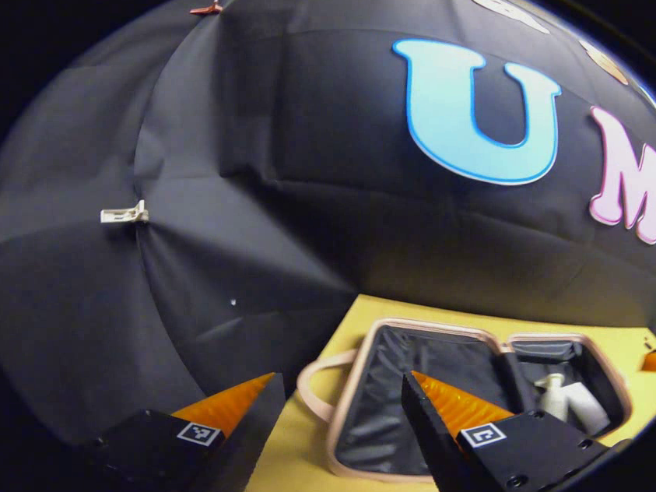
* **3D dist the point at (420, 173) to the pink loop handle at (313, 376) (mm):** 397
* **estimated depth of the pink loop handle at (313, 376) (mm):** 323
* **the point at (370, 79) camera distance (mm):** 326
* **the point at (325, 104) z distance from camera (mm):** 364
* **distance between the point at (325, 104) and the point at (232, 215) (mm):** 290
* **the point at (232, 215) vs the point at (491, 424) nearer camera:** point at (491, 424)
* **estimated depth of the point at (371, 321) (mm):** 508
